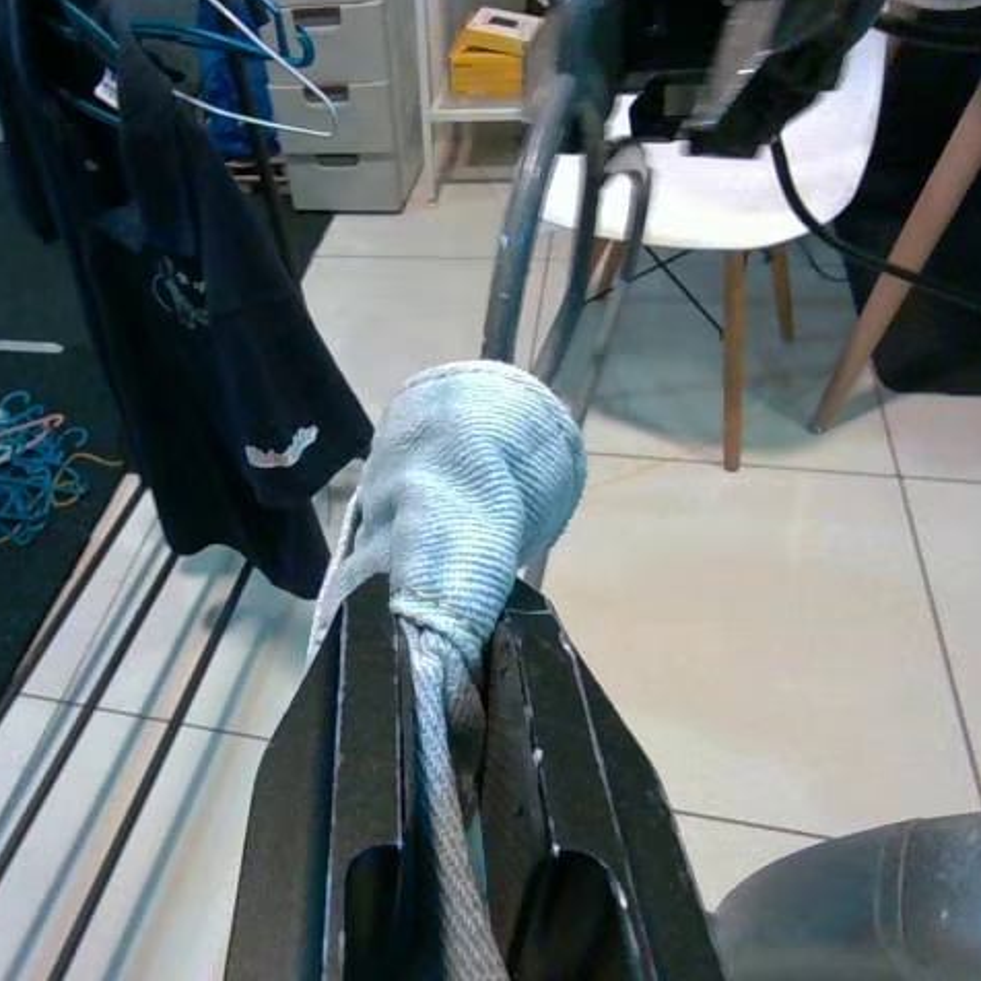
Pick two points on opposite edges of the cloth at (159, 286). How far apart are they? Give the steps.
True size ≈ 17.6 cm
Edges: (87, 318), (270, 239)
Size in the image = √((270 - 87)² + (318 - 239)²) = 199 px
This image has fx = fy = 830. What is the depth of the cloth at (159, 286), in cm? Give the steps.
Distance = focal length · true size / size in the image = 830 · 17.6 / 199 = 73.4 cm
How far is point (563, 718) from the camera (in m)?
0.076
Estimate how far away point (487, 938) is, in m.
0.068
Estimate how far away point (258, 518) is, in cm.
91.9
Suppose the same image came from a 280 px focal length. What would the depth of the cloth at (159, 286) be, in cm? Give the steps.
Distance = focal length · true size / size in the image = 280 · 17.6 / 199 = 24.8 cm
